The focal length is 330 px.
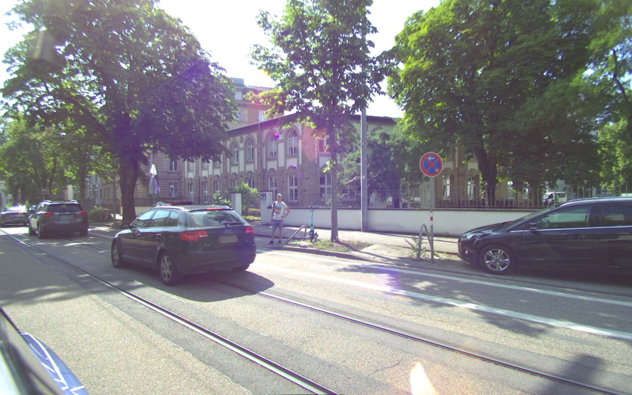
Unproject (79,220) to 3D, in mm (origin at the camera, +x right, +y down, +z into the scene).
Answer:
(-10257, 1030, 14539)

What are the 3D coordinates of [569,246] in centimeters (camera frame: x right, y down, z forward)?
(454, 85, 577)

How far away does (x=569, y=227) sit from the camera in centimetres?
610

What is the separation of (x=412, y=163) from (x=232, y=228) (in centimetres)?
1522

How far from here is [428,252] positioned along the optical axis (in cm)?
846

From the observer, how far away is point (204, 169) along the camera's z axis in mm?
35610

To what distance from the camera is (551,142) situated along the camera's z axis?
16.9m

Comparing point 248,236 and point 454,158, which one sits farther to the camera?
point 454,158

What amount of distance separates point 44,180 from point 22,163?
397 centimetres

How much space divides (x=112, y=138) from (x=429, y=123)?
69.3ft

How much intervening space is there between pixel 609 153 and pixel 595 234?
13.3m

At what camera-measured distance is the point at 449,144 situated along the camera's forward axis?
1925 cm

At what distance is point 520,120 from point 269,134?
18.4m

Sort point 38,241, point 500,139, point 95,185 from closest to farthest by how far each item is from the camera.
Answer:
point 38,241, point 500,139, point 95,185

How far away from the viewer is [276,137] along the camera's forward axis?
2747 cm

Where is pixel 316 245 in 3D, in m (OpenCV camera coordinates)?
(0.18, 1.52, 10.37)

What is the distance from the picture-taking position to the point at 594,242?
18.6 ft

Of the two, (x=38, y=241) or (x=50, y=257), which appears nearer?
(x=50, y=257)

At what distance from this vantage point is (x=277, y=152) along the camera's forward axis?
89.9 ft

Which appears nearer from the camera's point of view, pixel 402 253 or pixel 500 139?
pixel 402 253

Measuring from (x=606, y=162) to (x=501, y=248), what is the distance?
13.3 m

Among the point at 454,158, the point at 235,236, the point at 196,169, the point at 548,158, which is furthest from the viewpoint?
the point at 196,169

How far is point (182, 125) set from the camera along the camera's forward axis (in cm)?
2075
